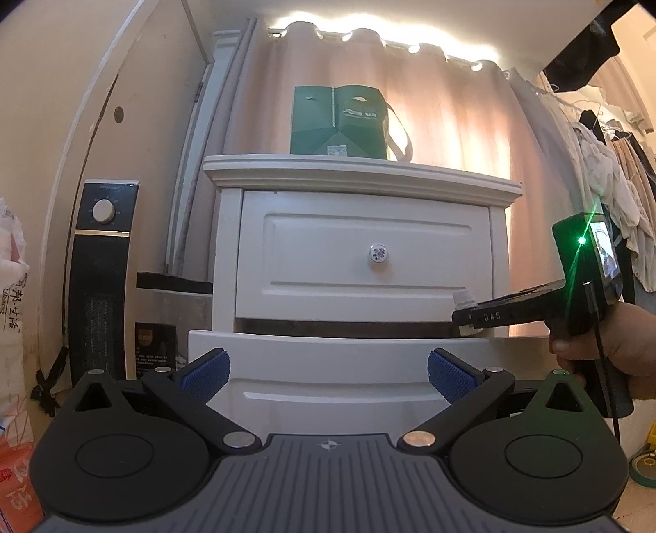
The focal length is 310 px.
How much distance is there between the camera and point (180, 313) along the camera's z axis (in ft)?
1.851

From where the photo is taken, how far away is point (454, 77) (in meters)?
1.038

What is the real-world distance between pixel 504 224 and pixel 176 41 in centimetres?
109.3

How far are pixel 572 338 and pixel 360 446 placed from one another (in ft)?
0.756

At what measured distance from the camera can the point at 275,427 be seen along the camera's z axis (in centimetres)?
23.9

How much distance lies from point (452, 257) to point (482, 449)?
0.430 metres

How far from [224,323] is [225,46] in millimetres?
1303

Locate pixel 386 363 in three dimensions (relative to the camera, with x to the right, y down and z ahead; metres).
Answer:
(0.049, 0.071, 0.249)

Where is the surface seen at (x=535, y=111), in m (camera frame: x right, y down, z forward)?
(0.879, -0.708, 0.940)

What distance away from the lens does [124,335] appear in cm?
40.0

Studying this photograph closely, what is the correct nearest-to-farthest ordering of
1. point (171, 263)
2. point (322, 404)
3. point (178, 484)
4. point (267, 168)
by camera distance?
point (178, 484) → point (322, 404) → point (267, 168) → point (171, 263)

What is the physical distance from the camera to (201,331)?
0.247 meters

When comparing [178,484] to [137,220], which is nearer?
[178,484]

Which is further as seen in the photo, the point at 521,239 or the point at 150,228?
the point at 521,239

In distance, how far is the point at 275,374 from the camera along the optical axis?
243 millimetres

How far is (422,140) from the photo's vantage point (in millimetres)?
965

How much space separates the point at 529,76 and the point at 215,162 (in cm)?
170.0

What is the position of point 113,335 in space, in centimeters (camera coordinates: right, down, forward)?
(-33.9, 9.1, 39.4)

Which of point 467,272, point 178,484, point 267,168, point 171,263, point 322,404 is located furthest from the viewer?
point 171,263

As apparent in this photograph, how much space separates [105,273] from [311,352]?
14.69 inches

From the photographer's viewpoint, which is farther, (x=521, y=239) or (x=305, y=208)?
(x=521, y=239)

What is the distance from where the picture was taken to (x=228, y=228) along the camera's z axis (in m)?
0.427

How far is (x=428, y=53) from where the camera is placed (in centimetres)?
101.4
